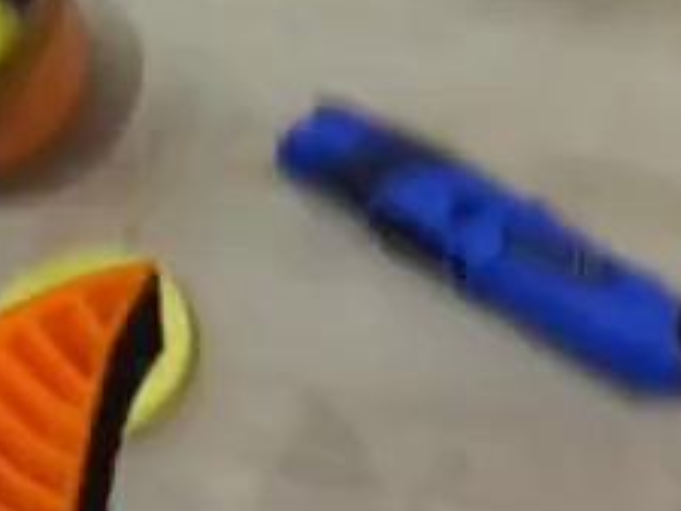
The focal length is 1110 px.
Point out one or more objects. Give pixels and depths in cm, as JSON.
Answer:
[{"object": "screwdriver", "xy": [491, 246], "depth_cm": 44.9}]

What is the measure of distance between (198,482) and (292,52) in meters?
0.21

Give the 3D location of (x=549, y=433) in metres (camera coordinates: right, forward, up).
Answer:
(0.087, 0.458, -0.074)

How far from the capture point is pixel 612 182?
0.51 meters

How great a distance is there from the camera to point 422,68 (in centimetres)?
53.8

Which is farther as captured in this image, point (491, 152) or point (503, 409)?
point (491, 152)

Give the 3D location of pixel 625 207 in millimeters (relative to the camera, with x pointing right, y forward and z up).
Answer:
(130, 499, 22)

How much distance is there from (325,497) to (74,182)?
0.625 feet

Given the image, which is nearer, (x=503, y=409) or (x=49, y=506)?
(x=49, y=506)

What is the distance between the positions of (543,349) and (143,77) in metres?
0.23

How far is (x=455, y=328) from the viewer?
0.48 metres

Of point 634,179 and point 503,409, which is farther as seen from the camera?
point 634,179

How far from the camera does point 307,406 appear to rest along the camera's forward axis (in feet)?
1.54

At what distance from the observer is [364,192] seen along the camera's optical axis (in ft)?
1.55

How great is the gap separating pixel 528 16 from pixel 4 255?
10.86 inches

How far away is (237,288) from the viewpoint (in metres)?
0.49

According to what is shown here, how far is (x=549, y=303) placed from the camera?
1.448 ft

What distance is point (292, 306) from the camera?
0.49 meters
